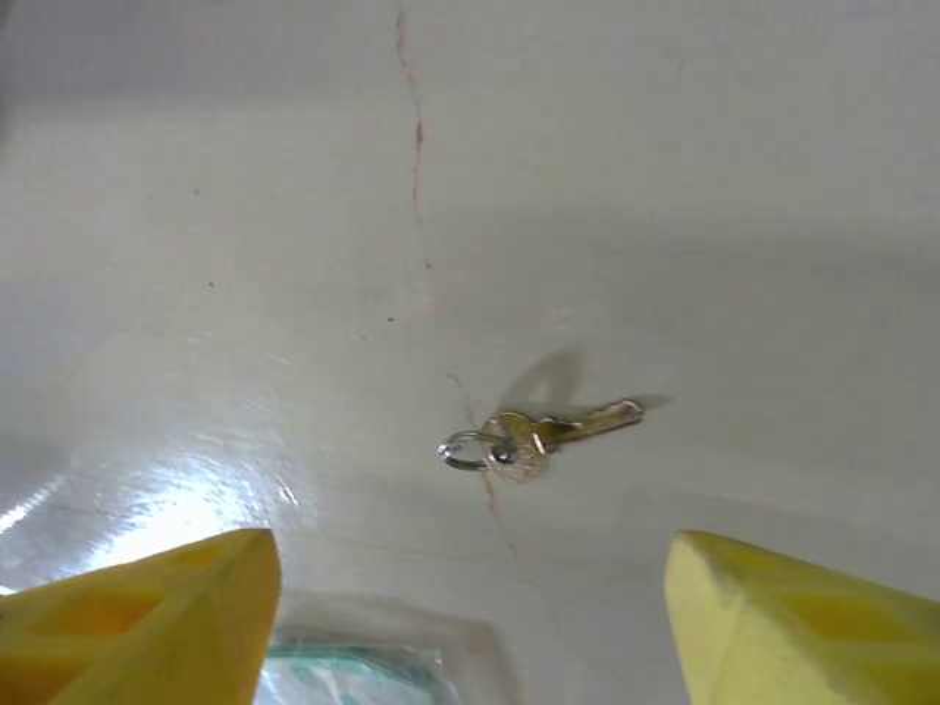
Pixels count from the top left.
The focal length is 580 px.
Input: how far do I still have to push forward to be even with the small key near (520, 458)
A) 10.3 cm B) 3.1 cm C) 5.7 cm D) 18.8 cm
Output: B
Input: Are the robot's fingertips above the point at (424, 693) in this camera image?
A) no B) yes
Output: B
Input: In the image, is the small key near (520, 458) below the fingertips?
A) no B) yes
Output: A
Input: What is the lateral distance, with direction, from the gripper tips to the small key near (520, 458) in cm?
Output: right: 1.0 cm
